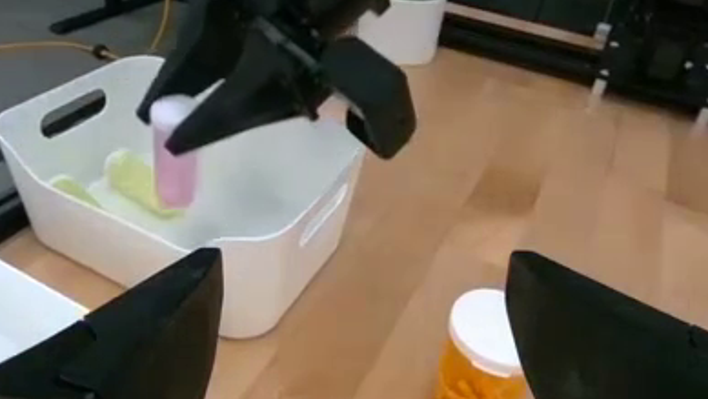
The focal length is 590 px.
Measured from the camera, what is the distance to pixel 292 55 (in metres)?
0.279

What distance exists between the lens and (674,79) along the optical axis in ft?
2.125

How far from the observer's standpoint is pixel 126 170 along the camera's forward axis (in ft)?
1.309

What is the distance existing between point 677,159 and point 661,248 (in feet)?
0.498

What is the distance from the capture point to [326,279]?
0.369 metres

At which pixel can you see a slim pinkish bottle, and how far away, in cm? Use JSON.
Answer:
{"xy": [175, 168], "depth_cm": 31.6}

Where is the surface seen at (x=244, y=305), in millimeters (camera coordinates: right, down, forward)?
(-57, 54, 304)

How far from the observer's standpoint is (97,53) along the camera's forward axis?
253.2 centimetres

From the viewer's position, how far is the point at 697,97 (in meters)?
0.630

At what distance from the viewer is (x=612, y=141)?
1.874 ft

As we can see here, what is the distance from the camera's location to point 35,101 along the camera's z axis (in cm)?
35.0

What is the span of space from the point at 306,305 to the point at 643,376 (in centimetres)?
28.7

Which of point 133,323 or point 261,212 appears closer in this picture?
point 133,323

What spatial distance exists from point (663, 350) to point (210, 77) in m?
0.285

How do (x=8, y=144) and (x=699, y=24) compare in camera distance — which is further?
(x=699, y=24)

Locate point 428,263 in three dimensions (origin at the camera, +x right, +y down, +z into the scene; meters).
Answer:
(0.048, 0.042, 0.394)

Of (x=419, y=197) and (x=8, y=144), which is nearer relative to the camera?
(x=8, y=144)

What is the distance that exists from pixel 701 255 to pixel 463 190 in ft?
0.572
